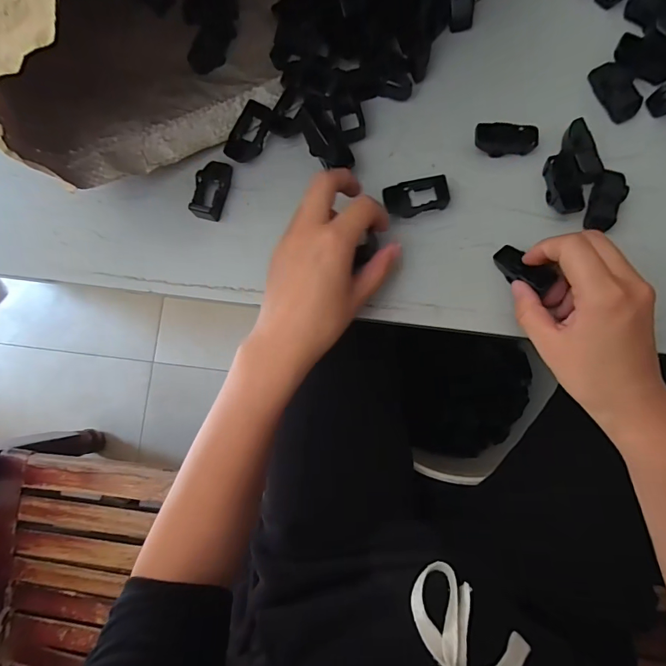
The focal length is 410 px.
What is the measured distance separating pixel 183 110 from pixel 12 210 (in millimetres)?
180

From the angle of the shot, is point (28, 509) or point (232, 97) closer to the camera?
point (232, 97)

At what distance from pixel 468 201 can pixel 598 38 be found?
16.7 centimetres

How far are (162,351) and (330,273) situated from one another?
0.79m

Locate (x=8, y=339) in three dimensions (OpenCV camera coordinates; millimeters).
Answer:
(-766, 15, 973)

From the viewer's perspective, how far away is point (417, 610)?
31.6 cm

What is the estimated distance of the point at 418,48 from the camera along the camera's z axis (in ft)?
1.05

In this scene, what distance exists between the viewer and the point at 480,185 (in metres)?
0.32

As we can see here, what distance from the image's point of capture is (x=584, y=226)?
1.014ft

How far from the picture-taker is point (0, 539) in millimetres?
613

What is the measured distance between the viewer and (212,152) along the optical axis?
347mm

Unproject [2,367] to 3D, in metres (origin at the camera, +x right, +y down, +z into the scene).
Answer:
(-0.740, 0.078, 0.923)

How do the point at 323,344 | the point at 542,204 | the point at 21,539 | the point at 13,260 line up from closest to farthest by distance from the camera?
the point at 323,344 → the point at 542,204 → the point at 13,260 → the point at 21,539

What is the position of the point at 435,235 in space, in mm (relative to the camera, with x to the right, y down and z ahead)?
(80, -76, 322)

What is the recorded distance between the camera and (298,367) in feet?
0.89

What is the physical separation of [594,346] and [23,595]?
844 mm

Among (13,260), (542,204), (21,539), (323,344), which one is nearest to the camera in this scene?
(323,344)

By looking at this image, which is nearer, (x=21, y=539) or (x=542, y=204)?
(x=542, y=204)

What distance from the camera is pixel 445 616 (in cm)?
31.3

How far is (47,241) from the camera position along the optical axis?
14.15 inches

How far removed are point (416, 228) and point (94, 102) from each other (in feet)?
0.93

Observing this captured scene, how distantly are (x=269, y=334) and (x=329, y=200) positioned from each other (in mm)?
97

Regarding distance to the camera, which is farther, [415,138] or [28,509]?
[28,509]
